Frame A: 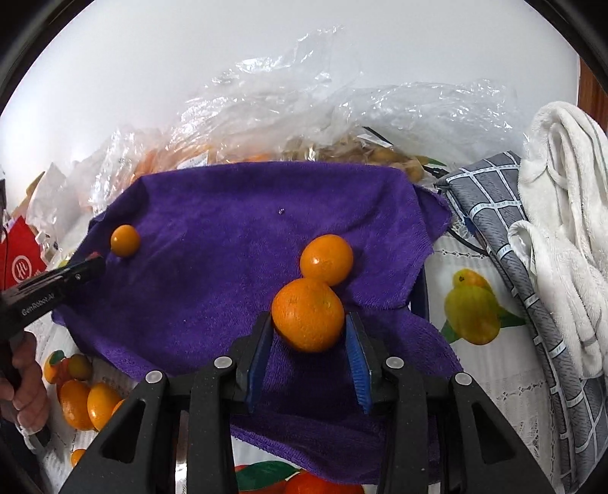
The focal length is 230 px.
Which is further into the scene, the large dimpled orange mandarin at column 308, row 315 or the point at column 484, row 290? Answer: point at column 484, row 290
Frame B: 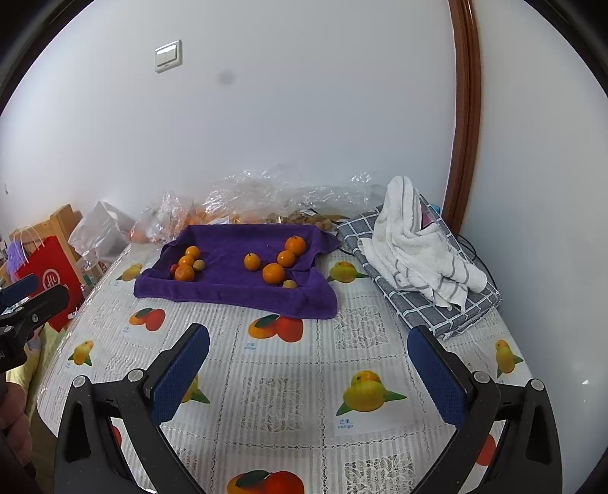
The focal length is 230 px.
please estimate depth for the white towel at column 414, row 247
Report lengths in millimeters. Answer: 357
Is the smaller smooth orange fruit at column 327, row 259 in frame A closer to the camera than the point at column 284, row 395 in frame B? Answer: yes
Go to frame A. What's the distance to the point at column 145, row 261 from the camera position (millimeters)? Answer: 182
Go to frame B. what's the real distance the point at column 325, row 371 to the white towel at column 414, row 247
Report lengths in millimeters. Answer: 237
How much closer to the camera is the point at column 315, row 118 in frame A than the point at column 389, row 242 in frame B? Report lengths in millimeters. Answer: 194
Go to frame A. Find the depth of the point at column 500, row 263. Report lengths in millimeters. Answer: 133
